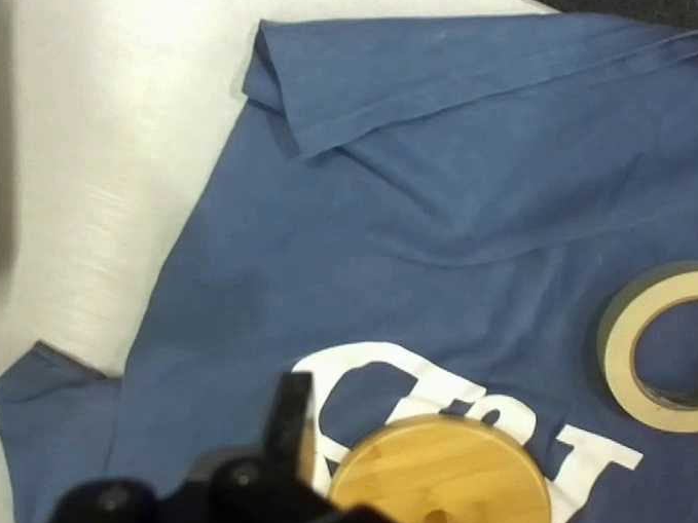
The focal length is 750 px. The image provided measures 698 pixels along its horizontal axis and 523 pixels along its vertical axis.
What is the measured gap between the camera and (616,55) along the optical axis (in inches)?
17.50

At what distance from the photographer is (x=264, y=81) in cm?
44.7

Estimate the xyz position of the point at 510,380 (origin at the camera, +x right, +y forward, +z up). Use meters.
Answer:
(0.112, 0.519, -0.083)

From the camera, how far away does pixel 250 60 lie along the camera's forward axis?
448mm

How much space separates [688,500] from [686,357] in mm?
117

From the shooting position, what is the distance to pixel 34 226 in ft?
1.686

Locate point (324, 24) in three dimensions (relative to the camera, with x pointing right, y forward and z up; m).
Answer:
(-0.014, 0.439, 0.136)

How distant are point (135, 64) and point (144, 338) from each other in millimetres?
183

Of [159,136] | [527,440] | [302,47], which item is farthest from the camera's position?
[527,440]

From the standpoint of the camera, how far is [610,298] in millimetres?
494

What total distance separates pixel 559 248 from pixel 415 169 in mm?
108

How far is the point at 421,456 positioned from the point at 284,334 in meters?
0.130

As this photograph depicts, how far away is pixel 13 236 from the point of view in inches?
20.37

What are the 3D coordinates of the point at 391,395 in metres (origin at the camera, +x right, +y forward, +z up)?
(0.030, 0.526, -0.094)

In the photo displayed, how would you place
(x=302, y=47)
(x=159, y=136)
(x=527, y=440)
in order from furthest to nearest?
(x=527, y=440) → (x=159, y=136) → (x=302, y=47)

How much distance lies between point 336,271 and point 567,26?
206 mm

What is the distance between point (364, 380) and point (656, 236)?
0.706 ft

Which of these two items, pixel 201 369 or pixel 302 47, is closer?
pixel 302 47

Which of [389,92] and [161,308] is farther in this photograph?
[161,308]

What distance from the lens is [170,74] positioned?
18.80 inches

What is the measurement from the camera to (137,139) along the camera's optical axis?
0.491m

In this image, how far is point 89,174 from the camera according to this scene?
1.642 feet

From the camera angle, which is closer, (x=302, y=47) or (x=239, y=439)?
(x=302, y=47)
